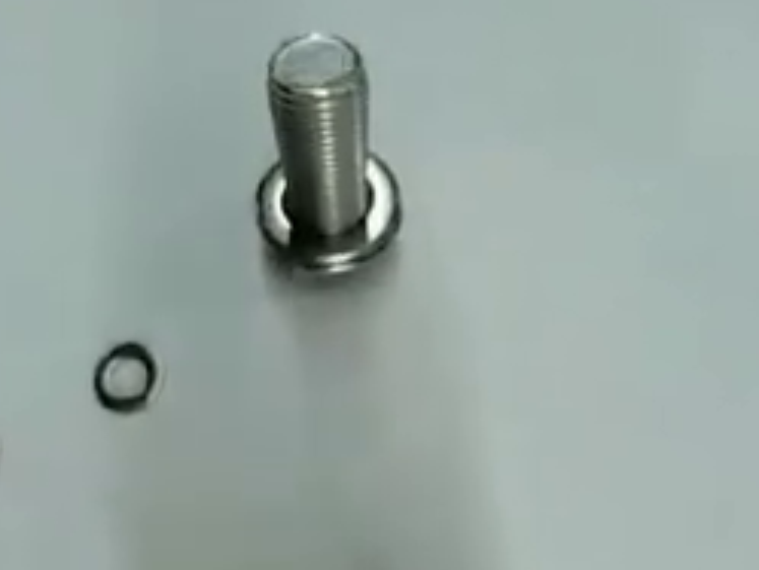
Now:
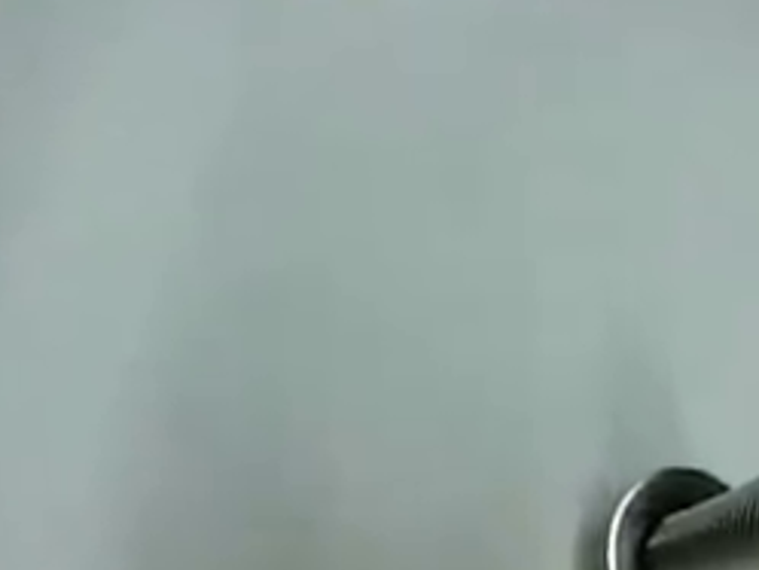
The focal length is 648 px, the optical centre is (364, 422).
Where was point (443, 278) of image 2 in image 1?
[165, 101]
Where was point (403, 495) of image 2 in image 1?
[143, 242]
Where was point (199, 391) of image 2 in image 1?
[4, 221]
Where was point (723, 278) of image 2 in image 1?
[400, 45]
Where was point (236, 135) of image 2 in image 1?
[22, 58]
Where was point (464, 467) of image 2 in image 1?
[185, 213]
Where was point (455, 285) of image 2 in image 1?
[174, 103]
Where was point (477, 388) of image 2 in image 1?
[191, 162]
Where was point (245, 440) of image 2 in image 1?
[34, 241]
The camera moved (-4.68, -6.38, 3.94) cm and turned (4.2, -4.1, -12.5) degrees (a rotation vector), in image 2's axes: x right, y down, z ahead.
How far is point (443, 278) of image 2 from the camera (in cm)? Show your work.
Match in image 1: (165, 101)
Lens distortion: too large to triangulate
Depth: about 15.2 cm
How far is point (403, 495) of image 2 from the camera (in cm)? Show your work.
Match in image 1: (143, 242)
Lens distortion: too large to triangulate
Depth: about 13.6 cm
